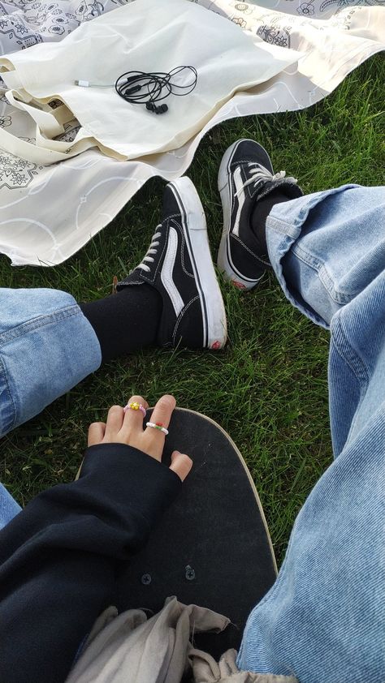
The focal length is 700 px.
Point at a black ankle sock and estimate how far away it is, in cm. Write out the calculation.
Pixel: (125, 320)
Endpoints: (97, 337), (161, 297)
Apparent size = sqrt((161 - 97)^2 + (337 - 297)^2) = 75 px
True size: about 9.6 cm
Distance from the camera = focal length * true size / apparent size = 700 * 9.6 / 75 = 89.6 cm
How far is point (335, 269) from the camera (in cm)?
69.3
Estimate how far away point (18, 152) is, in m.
0.972
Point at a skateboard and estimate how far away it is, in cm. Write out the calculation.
Pixel: (205, 537)
Endpoints: (202, 646), (209, 420)
Apparent size = sqrt((209 - 202)^2 + (646 - 420)^2) = 226 px
True size: about 25.9 cm
Distance from the camera = focal length * true size / apparent size = 700 * 25.9 / 226 = 80.2 cm
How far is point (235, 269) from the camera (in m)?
0.925
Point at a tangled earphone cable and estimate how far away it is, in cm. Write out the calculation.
Pixel: (149, 86)
Endpoints: (76, 84), (195, 84)
Apparent size = 195 - 76 = 119 px
True size: about 17.7 cm
Distance from the camera = focal length * true size / apparent size = 700 * 17.7 / 119 = 104.1 cm
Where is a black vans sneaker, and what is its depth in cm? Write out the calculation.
Pixel: (183, 272)
Endpoints: (172, 183), (193, 347)
Apparent size = sqrt((193 - 172)^2 + (347 - 183)^2) = 165 px
True size: about 21.7 cm
Distance from the camera = focal length * true size / apparent size = 700 * 21.7 / 165 = 92.1 cm
